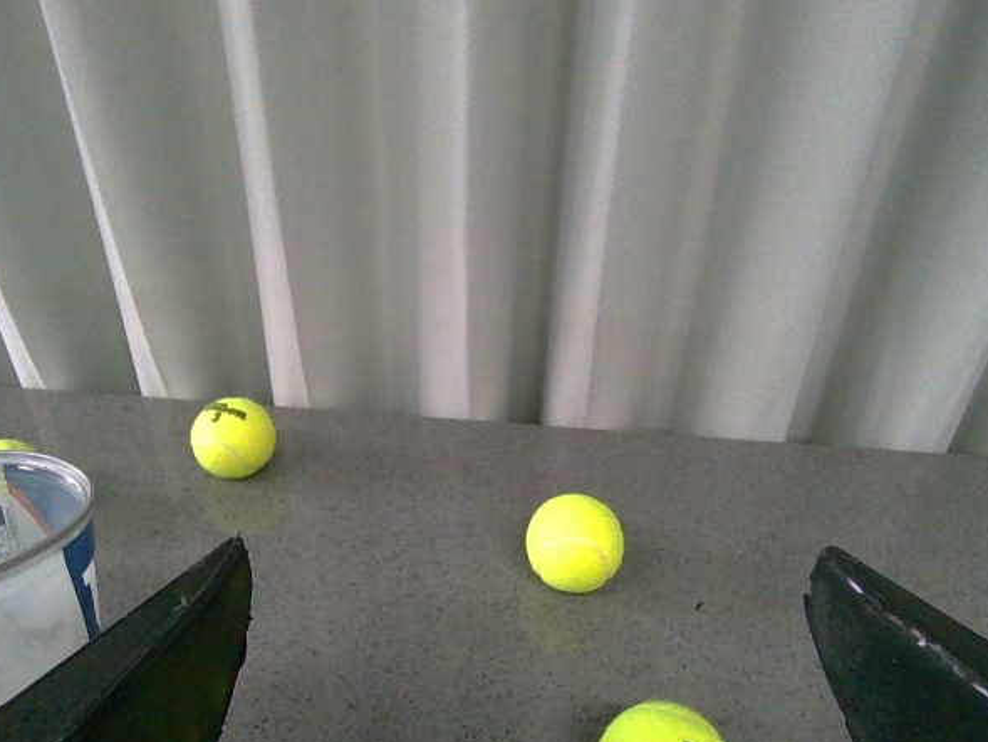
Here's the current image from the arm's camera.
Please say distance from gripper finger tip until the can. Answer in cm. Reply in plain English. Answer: I'd put it at 26.0 cm.
